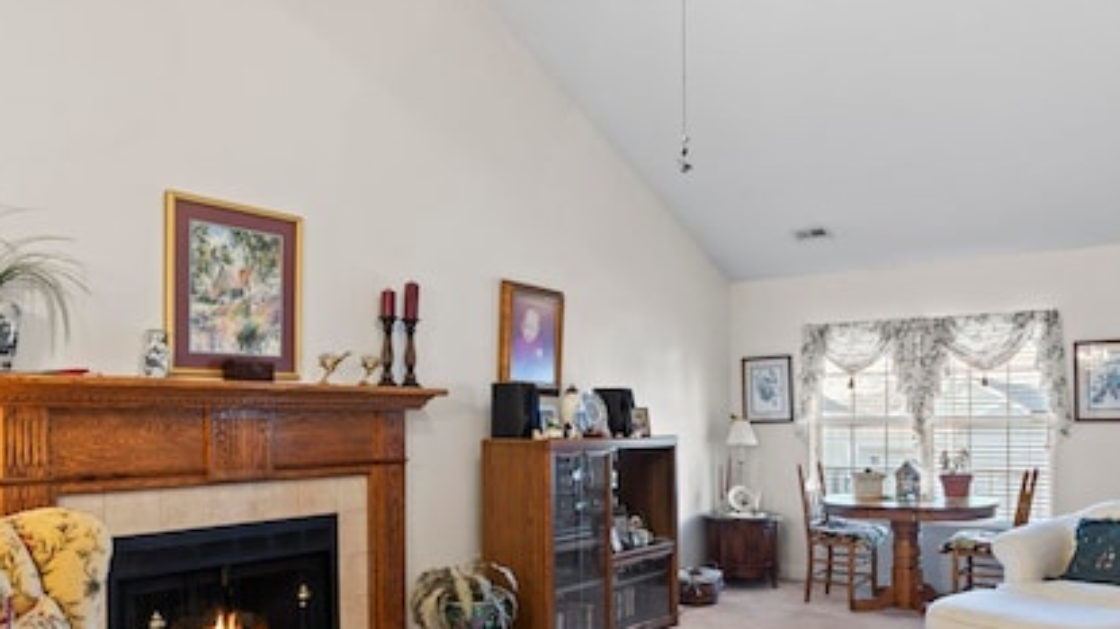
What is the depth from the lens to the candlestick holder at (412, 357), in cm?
435.5
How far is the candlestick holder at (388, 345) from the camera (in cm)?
432.0
